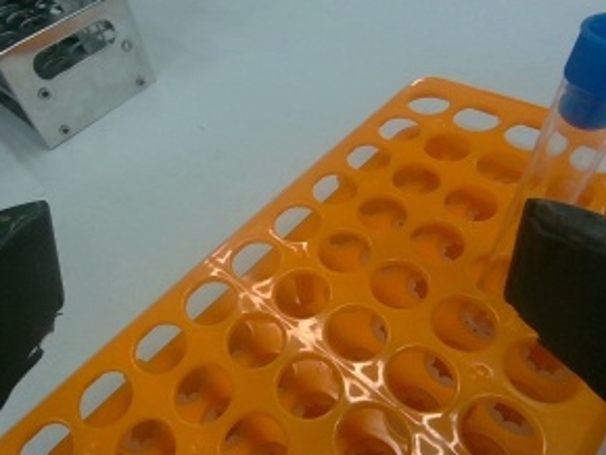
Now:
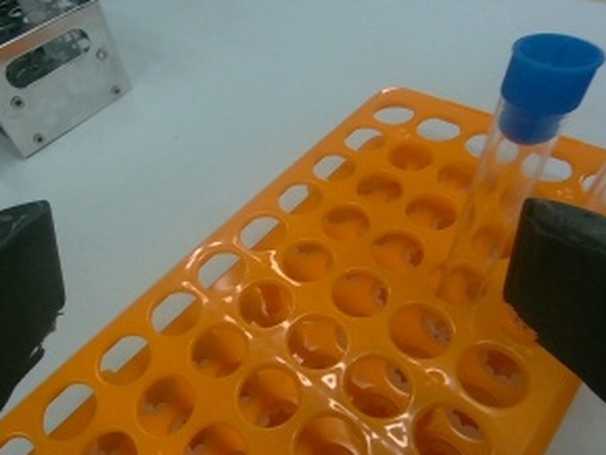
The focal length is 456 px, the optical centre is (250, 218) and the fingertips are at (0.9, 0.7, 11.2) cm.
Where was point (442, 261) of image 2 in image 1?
[485, 253]
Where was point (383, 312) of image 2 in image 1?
[423, 303]
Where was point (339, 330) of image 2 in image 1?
[377, 323]
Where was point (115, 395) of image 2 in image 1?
[151, 383]
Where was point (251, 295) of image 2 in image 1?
[286, 285]
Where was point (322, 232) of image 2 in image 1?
[358, 222]
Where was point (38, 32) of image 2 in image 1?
[64, 23]
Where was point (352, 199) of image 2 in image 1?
[387, 189]
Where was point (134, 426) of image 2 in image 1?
[171, 414]
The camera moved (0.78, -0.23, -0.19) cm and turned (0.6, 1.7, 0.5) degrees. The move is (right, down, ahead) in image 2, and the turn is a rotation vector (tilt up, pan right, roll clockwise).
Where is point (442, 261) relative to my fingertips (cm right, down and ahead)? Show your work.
In image 1: (485, 253)
Lens distortion: small
Without the rotation = (485, 253) rotated by (-0.6, -1.7, -0.5) degrees = (469, 255)
Shift in x = 469 - 442 = 27 px
Pixels from centre = 469 - 250 = 219 px
Depth = (focal length · move right - pixels from centre · move ahead) / shift = (456 · 0.78 - 219 · (-0.19)) / 27 = (355.68 - (-41.61)) / 27 = 397.29 / 27 = 14.7 cm
Right of the camera = (x - centre x) · depth / focal length = (442 - 250) · 14.7 / 456 = 6.2 cm
Down from the camera = (y - centre y) · depth / focal length = (261 - 218) · 14.7 / 456 = 1.4 cm
From the fingertips = (right, down, depth) - fingertips = (6.2, 1.4, 14.7) - (0.9, 0.7, 11.2) = (5.3, 0.7, 3.5) cm
Between the fingers? no
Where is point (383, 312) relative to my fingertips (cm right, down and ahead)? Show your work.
In image 1: (423, 303)
Lens distortion: small
Without the rotation = (423, 303) rotated by (-0.6, -1.7, -0.5) degrees = (409, 306)
Shift in x = 409 - 383 = 26 px
Pixels from centre = 409 - 250 = 159 px
Depth = (focal length · move right - pixels from centre · move ahead) / shift = (456 · 0.78 - 159 · (-0.19)) / 26 = (355.68 - (-30.21)) / 26 = 385.89 / 26 = 14.8 cm
Right of the camera = (x - centre x) · depth / focal length = (383 - 250) · 14.8 / 456 = 4.3 cm
Down from the camera = (y - centre y) · depth / focal length = (312 - 218) · 14.8 / 456 = 3.1 cm
From the fingertips = (right, down, depth) - fingertips = (4.3, 3.1, 14.8) - (0.9, 0.7, 11.2) = (3.4, 2.4, 3.6) cm
Between the fingers? no
